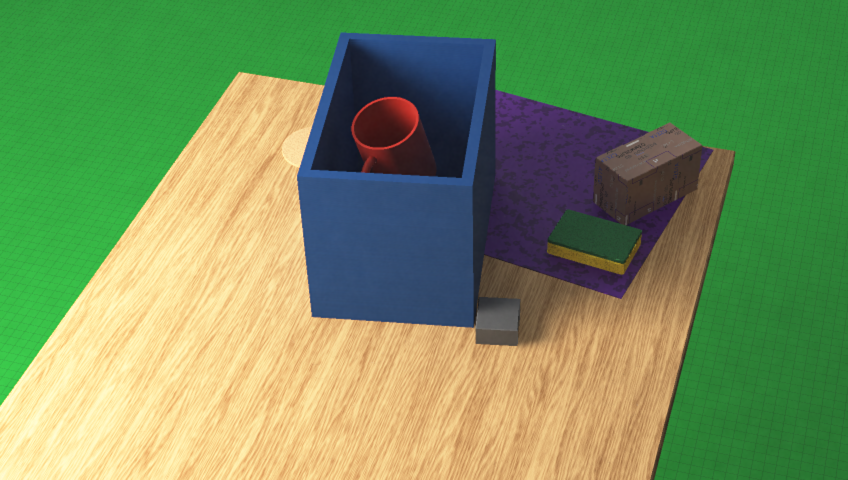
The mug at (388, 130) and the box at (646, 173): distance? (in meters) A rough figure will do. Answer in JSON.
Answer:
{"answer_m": 0.3}
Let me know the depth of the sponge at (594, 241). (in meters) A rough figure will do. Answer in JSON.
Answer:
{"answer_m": 1.9}
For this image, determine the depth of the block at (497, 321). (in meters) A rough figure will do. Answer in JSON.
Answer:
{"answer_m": 1.8}
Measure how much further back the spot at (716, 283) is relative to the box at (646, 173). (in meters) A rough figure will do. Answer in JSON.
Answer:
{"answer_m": 1.2}
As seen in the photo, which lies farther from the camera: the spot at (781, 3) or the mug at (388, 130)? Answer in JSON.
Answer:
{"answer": "spot at (781, 3)"}
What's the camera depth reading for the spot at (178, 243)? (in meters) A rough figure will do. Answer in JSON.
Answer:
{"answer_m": 1.9}
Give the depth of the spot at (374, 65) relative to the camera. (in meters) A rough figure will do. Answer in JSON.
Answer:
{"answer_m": 1.9}
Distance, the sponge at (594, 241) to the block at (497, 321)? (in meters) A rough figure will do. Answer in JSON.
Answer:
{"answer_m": 0.2}
